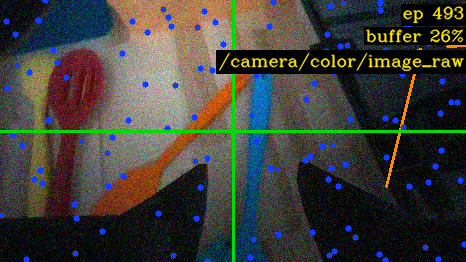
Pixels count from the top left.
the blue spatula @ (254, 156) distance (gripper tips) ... 11.6 centimetres.
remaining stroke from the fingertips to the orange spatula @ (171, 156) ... 11.5 centimetres.
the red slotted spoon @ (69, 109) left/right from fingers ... 17.9 centimetres to the left.
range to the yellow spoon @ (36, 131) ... 23.3 centimetres.
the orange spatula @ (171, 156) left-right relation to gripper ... Left.
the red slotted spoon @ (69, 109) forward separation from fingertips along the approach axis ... 13.5 centimetres.
